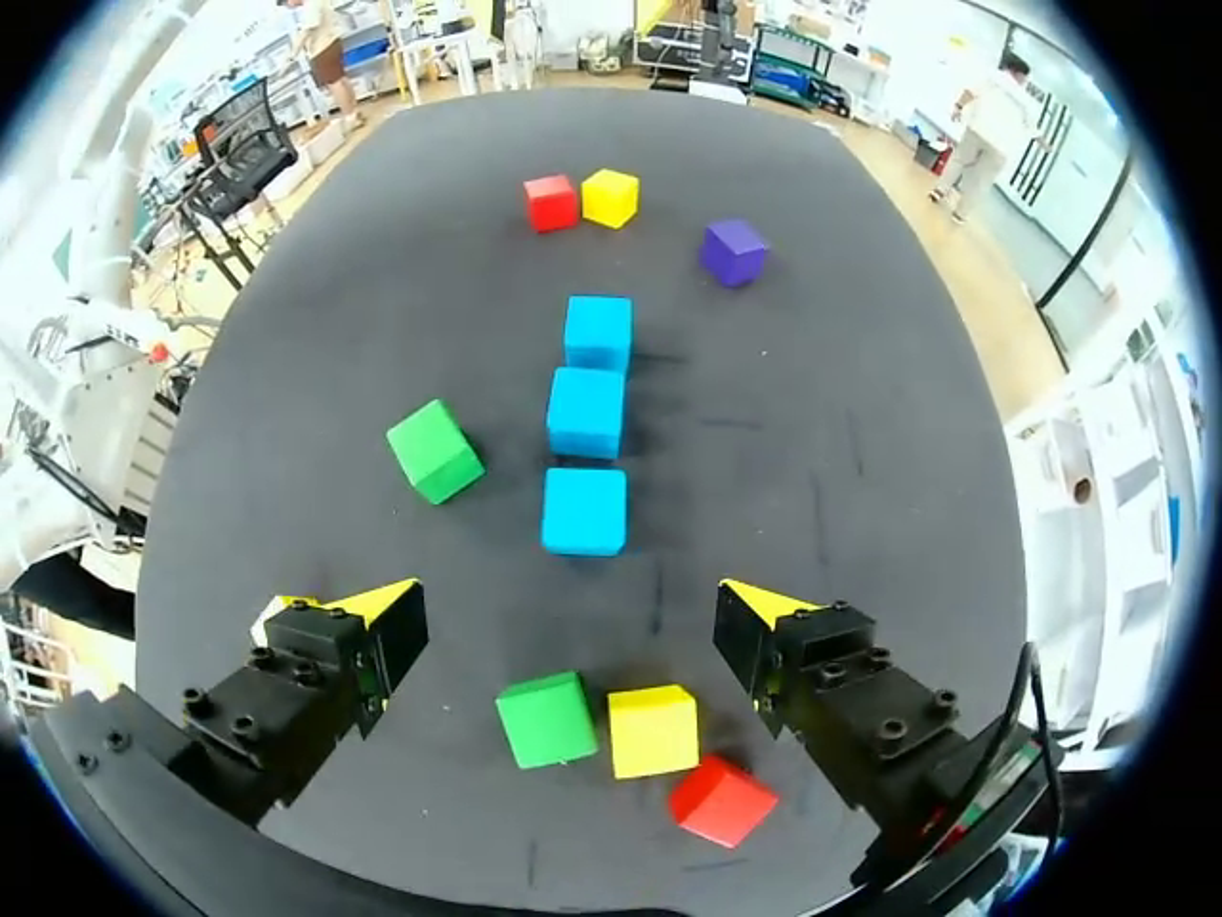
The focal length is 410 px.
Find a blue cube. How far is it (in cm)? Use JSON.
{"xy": [583, 497], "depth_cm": 15.1}
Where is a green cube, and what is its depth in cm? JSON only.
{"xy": [430, 447], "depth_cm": 16.1}
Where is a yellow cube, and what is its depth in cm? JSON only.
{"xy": [655, 740], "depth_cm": 11.4}
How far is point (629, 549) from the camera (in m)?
0.172
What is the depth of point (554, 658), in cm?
15.3
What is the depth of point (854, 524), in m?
0.170
